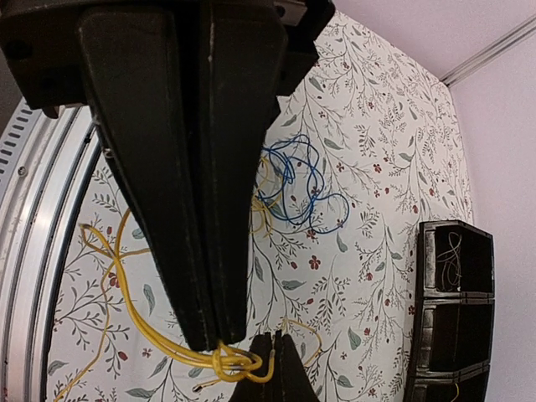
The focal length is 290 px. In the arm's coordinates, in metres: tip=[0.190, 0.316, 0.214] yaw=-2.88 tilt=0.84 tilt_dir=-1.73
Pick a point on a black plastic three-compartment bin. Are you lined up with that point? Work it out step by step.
Black plastic three-compartment bin: pixel (455, 293)
Going straight down, the gripper lands at: (190, 307)
Offset right in the picture: about 0.357 m
Offset up in the picture: about -0.014 m (measured parallel to the ground, though from here the point appears above the landing spot)
Picture right, in the arm's axes = (cos(yaw), sin(yaw)) = (cos(-2.88), sin(-2.88)) = (-0.966, -0.259)
Picture up, in the arm's axes = (-sin(yaw), cos(yaw)) = (0.259, -0.966)
Move = offset right * picture right + offset up * picture up = 0.357 * (-0.966, -0.259) + (-0.014) * (0.259, -0.966) = (-0.348, -0.079) m
New position = tip + move = (0.190, 0.316) + (-0.348, -0.079) = (-0.158, 0.237) m
Distance to move = sqrt((-0.348)^2 + (-0.079)^2) = 0.357 m
Lined up (within 0.02 m)? 0.357 >= 0.02, so no
